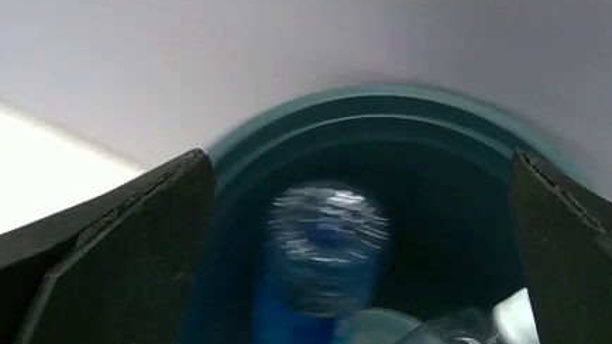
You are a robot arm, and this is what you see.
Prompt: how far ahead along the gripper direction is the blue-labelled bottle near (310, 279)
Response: About 3.1 centimeters

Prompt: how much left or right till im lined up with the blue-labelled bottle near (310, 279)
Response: Left by 3.3 centimeters

